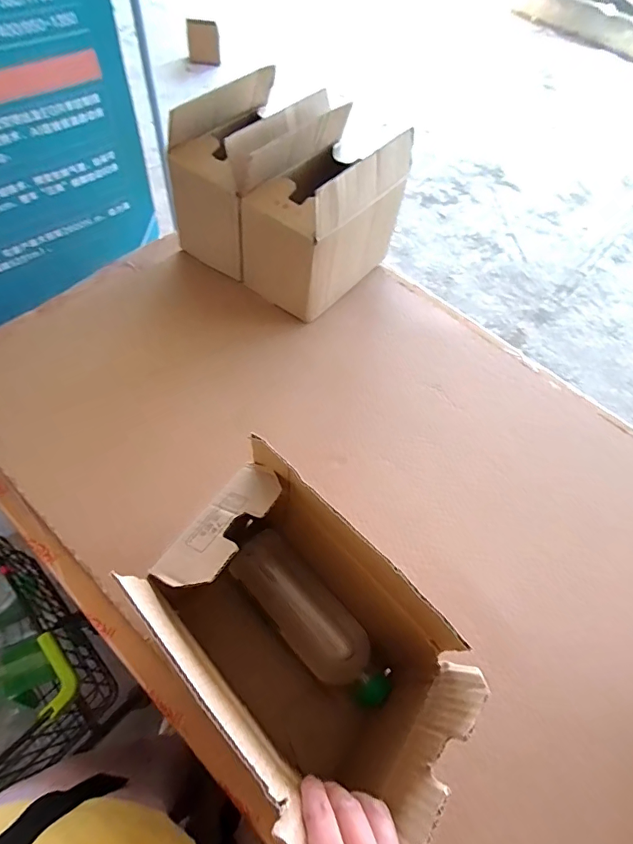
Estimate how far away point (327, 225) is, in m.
0.61
